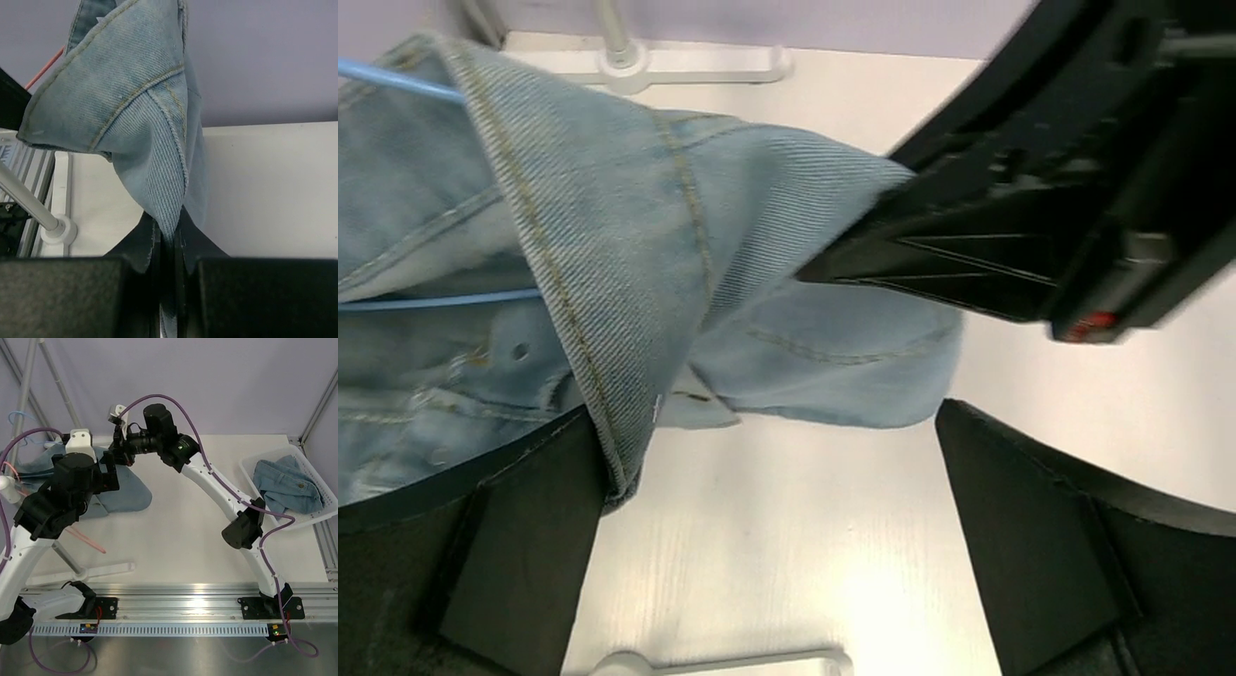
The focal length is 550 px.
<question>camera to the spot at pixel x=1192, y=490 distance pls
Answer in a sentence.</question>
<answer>The picture puts the spot at pixel x=1192, y=490 at a depth of 49.6 centimeters.</answer>
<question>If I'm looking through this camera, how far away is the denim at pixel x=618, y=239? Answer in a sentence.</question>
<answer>Looking through the camera, the denim at pixel x=618, y=239 is about 12.5 centimeters away.</answer>
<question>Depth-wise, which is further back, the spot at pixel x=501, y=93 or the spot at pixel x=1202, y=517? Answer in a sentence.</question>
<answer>As for the spot at pixel x=501, y=93 and the spot at pixel x=1202, y=517, the farther away is the spot at pixel x=501, y=93.</answer>
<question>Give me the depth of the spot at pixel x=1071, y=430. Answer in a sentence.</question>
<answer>The scene depth at the spot at pixel x=1071, y=430 is 51.1 centimeters.</answer>
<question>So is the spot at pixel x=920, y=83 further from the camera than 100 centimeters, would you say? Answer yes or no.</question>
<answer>no</answer>
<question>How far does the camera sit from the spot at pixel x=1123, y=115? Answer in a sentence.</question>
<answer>The range from the camera to the spot at pixel x=1123, y=115 is 10.2 centimeters.</answer>
